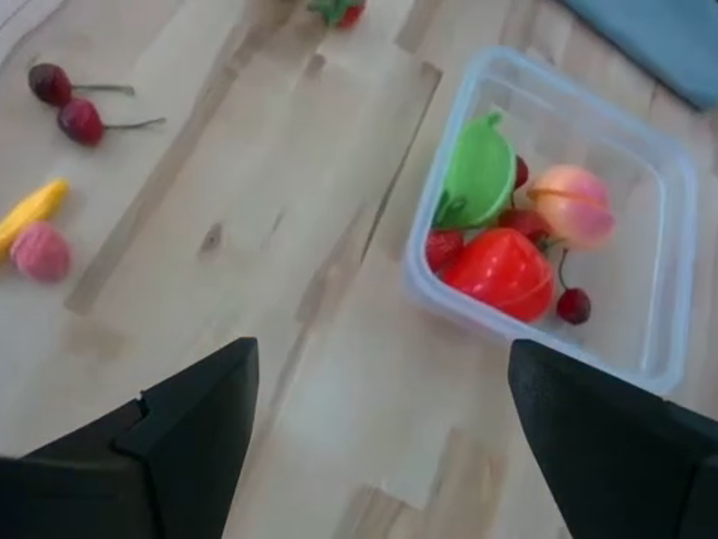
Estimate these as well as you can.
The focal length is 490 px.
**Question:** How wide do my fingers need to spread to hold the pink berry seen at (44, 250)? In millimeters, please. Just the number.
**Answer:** 28

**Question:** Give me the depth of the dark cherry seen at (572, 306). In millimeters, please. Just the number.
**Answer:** 313

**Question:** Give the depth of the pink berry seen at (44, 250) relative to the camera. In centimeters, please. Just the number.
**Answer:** 23.1

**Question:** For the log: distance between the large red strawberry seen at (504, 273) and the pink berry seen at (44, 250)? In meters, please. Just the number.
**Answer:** 0.234

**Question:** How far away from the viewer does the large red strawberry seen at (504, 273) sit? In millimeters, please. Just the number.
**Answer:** 262

